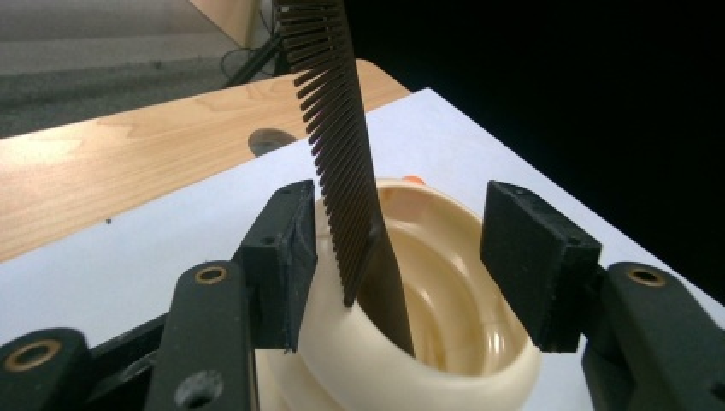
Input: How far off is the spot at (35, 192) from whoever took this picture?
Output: around 22.1 centimeters
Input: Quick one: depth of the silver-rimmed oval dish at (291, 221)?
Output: not in the image
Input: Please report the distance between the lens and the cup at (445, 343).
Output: around 17.7 centimeters
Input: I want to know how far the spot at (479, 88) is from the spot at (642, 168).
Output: around 41.5 centimeters
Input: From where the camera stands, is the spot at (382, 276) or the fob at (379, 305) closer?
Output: no fob visible
